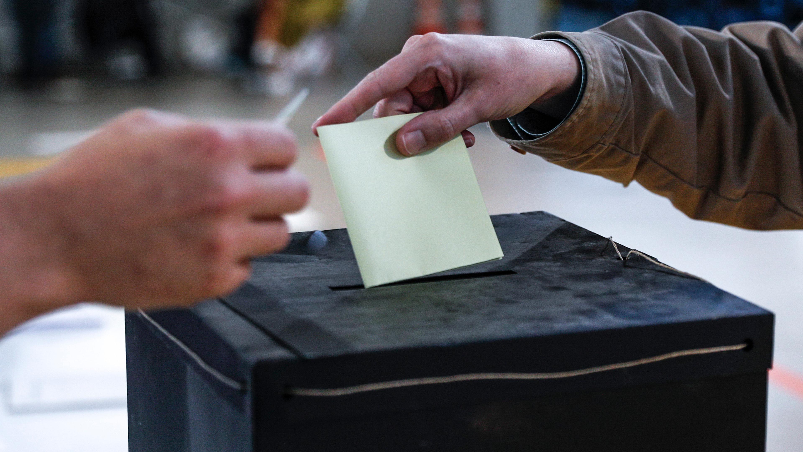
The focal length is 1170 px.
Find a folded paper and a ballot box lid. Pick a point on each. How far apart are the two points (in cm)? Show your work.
Folded paper: at (406, 202), depth ≈ 78.5 cm
Ballot box lid: at (469, 323), depth ≈ 69.7 cm
Gap in the image plane ≈ 8.3 cm
Depth gap = 78.5 - 69.7 = 8.8 cm
Straight-line distance = √(gap in the image plane² + depth gap²) = √(8.3² + 8.8²) = 12.1 cm
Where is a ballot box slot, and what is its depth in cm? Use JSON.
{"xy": [432, 280], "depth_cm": 80.1}
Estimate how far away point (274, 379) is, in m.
0.645
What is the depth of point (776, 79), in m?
0.995
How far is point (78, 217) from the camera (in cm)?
60.9
